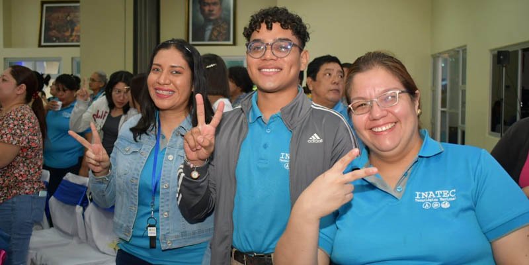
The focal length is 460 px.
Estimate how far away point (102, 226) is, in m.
3.123
